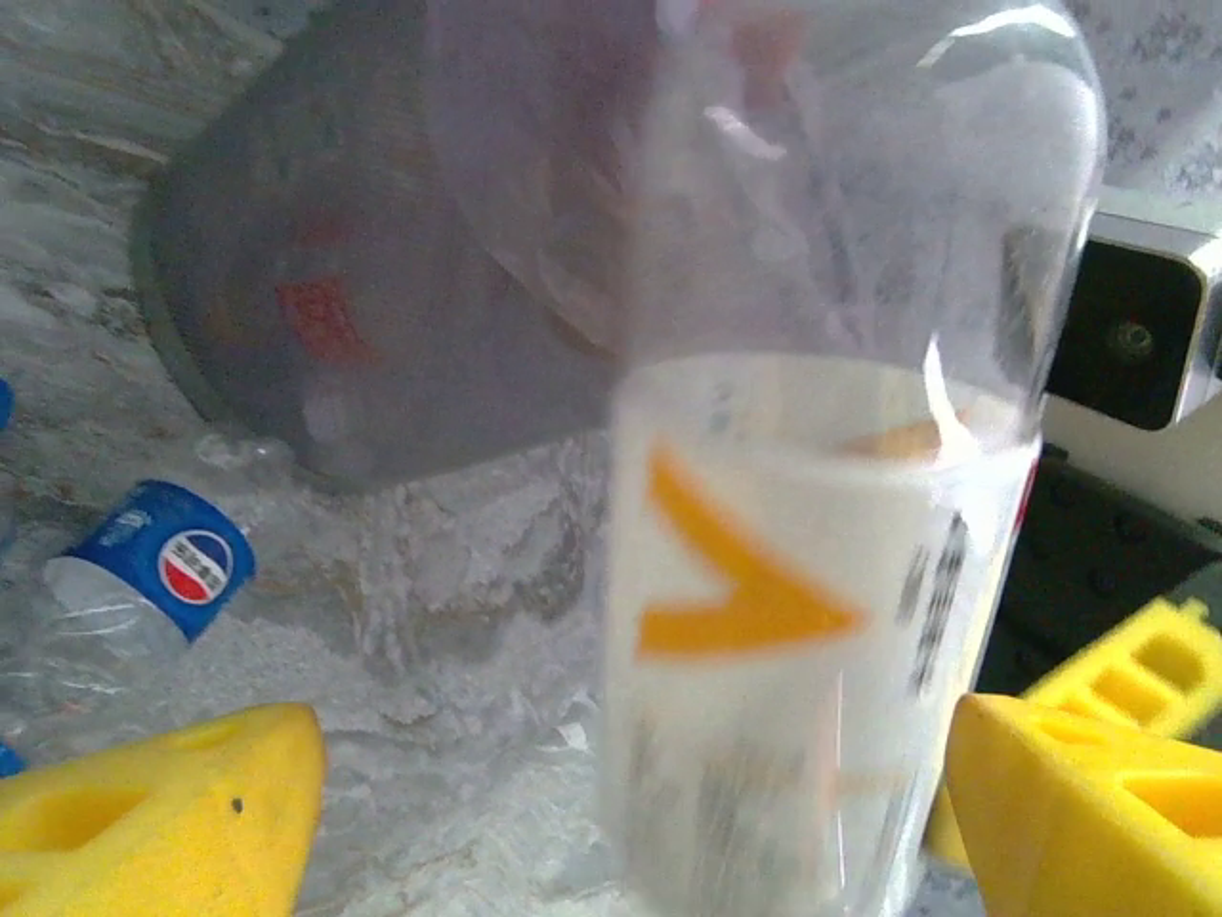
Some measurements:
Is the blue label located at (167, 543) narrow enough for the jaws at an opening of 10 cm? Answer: yes
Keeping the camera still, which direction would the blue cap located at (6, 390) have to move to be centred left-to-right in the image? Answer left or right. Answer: right
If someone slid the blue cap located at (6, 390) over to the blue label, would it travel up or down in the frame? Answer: down
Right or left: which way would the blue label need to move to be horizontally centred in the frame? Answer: right
